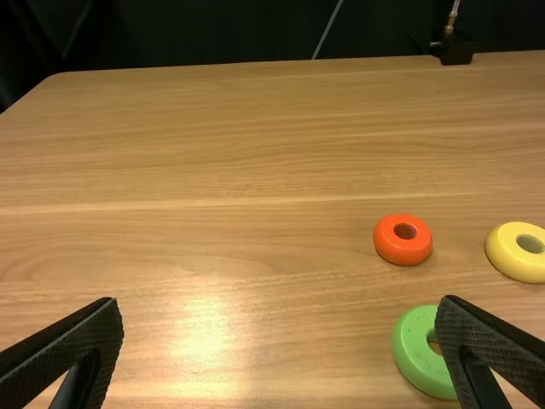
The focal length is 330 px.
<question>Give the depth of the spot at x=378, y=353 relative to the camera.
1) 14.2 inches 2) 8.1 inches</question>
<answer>2) 8.1 inches</answer>
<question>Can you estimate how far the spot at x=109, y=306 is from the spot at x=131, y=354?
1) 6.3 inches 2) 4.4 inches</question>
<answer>1) 6.3 inches</answer>
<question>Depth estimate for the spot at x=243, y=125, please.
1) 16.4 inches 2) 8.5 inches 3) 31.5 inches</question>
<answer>1) 16.4 inches</answer>
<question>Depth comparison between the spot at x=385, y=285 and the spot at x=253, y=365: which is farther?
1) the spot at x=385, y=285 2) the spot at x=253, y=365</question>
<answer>1) the spot at x=385, y=285</answer>
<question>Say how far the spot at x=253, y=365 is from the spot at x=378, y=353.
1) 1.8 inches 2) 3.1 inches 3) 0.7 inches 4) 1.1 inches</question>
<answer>2) 3.1 inches</answer>
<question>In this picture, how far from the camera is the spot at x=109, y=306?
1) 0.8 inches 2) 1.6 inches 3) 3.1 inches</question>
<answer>3) 3.1 inches</answer>
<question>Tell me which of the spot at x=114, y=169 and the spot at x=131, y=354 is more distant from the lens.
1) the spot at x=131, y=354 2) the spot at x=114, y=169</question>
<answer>2) the spot at x=114, y=169</answer>
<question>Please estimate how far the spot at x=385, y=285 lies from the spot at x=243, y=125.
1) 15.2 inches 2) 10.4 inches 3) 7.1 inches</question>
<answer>2) 10.4 inches</answer>
